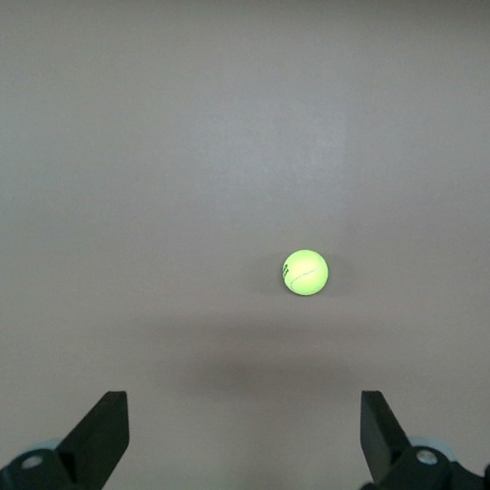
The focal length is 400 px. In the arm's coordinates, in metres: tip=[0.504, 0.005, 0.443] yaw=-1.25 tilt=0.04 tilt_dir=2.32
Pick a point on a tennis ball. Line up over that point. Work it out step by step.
Tennis ball: at (304, 267)
Going straight down, the gripper lands at: (274, 259)
Gap right in the picture ≈ 0.045 m
Gap up in the picture ≈ -0.008 m
Picture right, in the arm's axes = (cos(yaw), sin(yaw)) = (cos(-1.25), sin(-1.25)) = (0.315, -0.949)
Picture up, in the arm's axes = (-sin(yaw), cos(yaw)) = (0.949, 0.315)
Move = gap right × picture right + gap up × picture up = 0.045 × (0.315, -0.949) + (-0.008) × (0.949, 0.315) = (0.007, -0.045) m
Target = tip + move = (0.504, 0.005) + (0.007, -0.045) = (0.511, -0.040) m
Length of the move = √(0.007² + (-0.045)²) = 0.046 m
Lined up already (within 0.02 m)? 0.046 ≥ 0.02, so no
